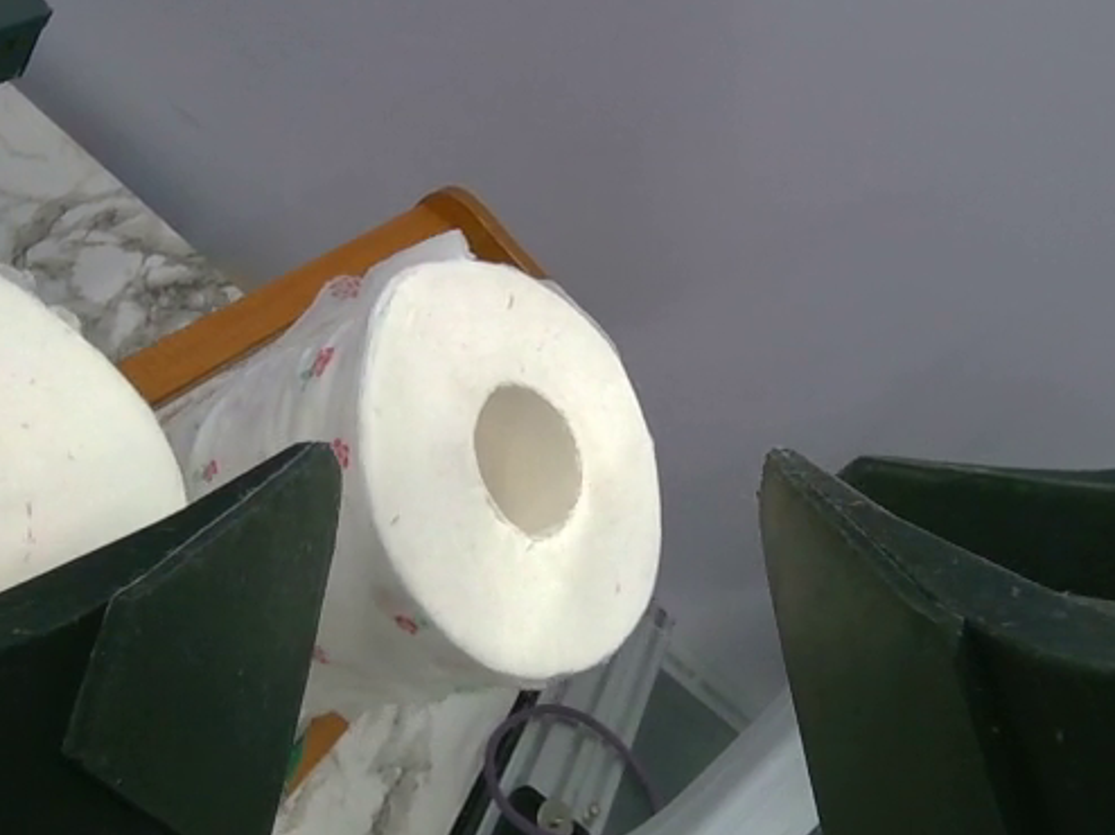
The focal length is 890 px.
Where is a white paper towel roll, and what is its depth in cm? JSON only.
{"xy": [479, 416], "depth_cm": 22.8}
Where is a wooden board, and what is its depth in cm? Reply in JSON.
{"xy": [170, 368], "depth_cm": 30.6}
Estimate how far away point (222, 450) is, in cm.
22.4
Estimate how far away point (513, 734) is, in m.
0.647
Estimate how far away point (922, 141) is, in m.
0.487
